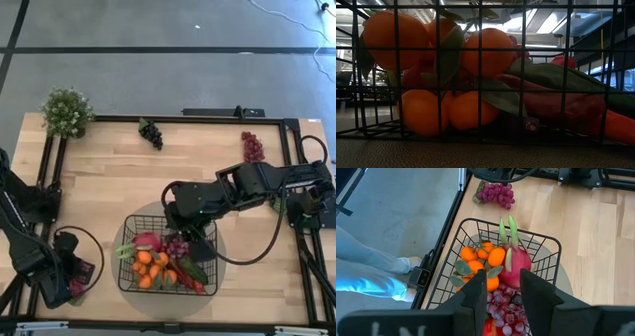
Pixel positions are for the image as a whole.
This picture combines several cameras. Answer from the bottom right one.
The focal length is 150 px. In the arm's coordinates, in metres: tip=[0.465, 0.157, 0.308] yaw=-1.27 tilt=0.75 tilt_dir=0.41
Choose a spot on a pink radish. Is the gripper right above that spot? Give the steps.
Pink radish: pixel (516, 263)
Going straight down, the gripper lands at: (501, 299)
Offset right in the image: about 0.034 m
Offset up in the image: about 0.073 m
Image right, in the arm's axes = (cos(yaw), sin(yaw)) = (cos(-1.27), sin(-1.27)) = (0.296, -0.955)
Image up, in the arm's axes = (-sin(yaw), cos(yaw)) = (0.955, 0.296)
Move = offset right * image right + offset up * image up = 0.034 * (0.296, -0.955) + 0.073 * (0.955, 0.296) = (0.080, -0.011) m
New position = tip + move = (0.465, 0.157) + (0.080, -0.011) = (0.545, 0.146) m
Length of the move = sqrt(0.080^2 + (-0.011)^2) = 0.081 m
Lined up (within 0.02 m)? 0.081 >= 0.02, so no
